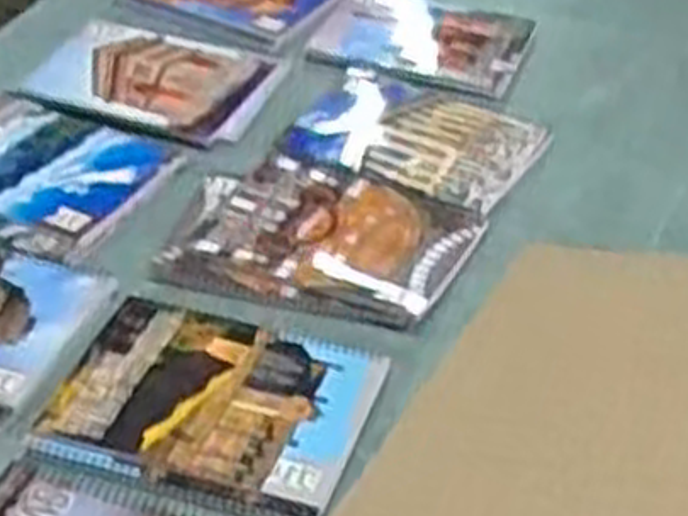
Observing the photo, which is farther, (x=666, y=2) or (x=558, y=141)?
(x=666, y=2)

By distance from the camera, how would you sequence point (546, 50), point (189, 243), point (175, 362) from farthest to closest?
point (546, 50), point (189, 243), point (175, 362)

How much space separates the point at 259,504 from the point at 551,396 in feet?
1.136

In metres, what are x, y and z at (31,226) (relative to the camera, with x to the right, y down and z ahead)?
(-0.253, -0.025, 1.058)

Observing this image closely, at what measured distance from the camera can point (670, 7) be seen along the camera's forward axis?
1508 mm

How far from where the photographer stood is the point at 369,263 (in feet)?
3.349

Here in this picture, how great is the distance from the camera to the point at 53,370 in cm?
90.9

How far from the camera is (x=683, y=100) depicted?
130.4cm

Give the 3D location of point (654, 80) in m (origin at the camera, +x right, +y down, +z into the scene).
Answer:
(0.325, -0.186, 1.342)

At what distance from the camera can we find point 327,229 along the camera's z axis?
1.060 m

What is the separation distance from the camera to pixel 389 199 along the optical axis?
109.7cm

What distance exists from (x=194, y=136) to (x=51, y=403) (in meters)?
0.368

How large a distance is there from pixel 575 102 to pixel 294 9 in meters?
0.332

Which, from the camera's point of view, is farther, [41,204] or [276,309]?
[41,204]

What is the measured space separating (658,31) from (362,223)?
0.560m

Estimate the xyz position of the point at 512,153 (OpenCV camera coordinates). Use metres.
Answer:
(0.154, -0.096, 1.177)

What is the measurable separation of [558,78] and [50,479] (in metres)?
0.721

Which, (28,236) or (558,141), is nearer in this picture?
(28,236)

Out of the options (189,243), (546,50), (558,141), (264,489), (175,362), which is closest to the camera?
(264,489)

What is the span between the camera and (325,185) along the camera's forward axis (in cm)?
111.2

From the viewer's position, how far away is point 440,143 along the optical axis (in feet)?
3.865

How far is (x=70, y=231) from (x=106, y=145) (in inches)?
5.68

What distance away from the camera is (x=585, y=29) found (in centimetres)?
144.0
